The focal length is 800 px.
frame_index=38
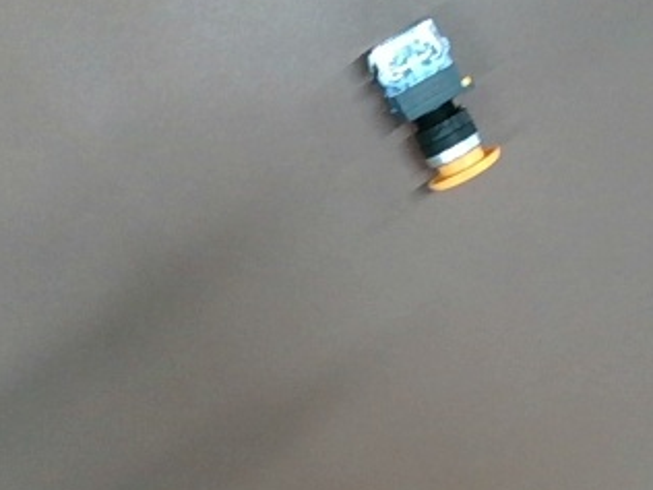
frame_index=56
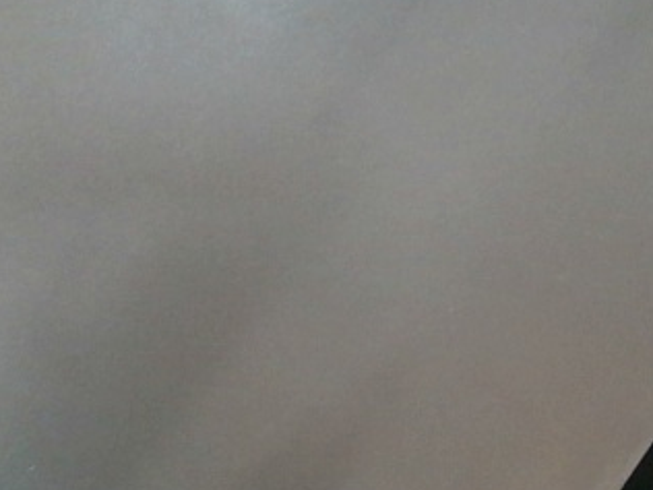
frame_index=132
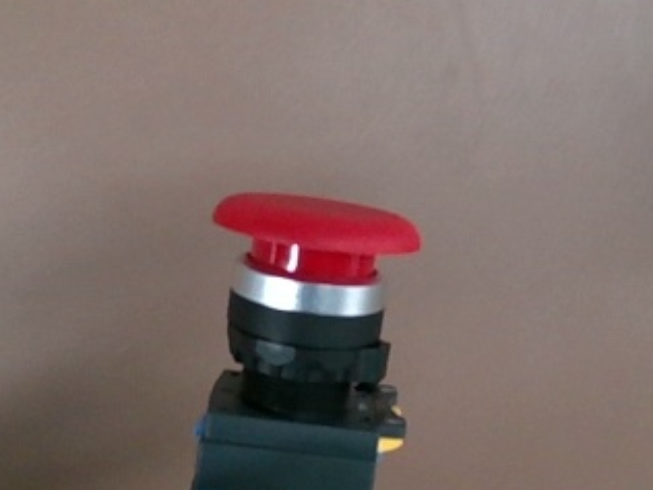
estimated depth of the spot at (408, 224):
15 centimetres
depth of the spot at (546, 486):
42 centimetres
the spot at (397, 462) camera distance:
41 centimetres
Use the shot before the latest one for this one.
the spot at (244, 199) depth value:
32 centimetres
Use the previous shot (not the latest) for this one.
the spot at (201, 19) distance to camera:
30 centimetres
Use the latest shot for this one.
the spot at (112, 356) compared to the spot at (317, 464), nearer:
the spot at (317, 464)
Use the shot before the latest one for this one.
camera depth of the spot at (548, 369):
36 centimetres
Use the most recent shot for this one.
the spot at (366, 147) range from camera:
39 centimetres
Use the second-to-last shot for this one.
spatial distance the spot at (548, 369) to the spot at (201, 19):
21 centimetres
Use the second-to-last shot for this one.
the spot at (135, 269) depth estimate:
32 centimetres
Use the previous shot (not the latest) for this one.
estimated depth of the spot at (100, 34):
30 centimetres
